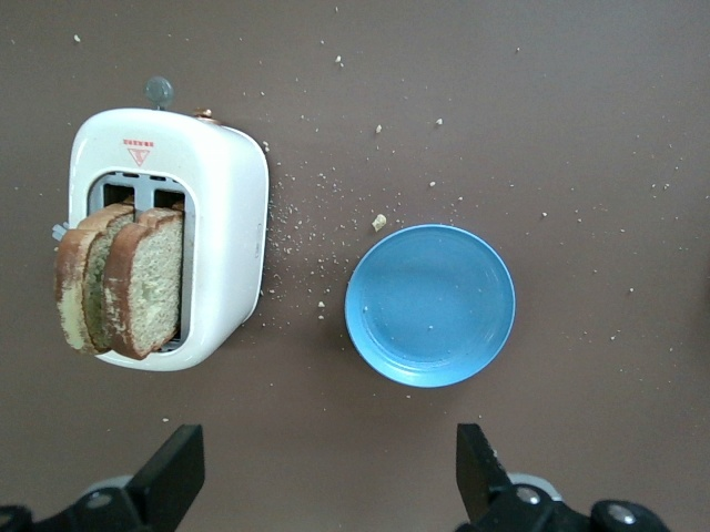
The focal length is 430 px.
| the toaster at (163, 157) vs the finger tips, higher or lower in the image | higher |
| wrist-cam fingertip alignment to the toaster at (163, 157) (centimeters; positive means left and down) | [14.2, -13.5] |
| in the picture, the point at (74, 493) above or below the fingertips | below |
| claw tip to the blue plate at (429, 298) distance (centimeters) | 36.5 |
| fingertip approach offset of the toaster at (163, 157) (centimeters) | 18.2 |
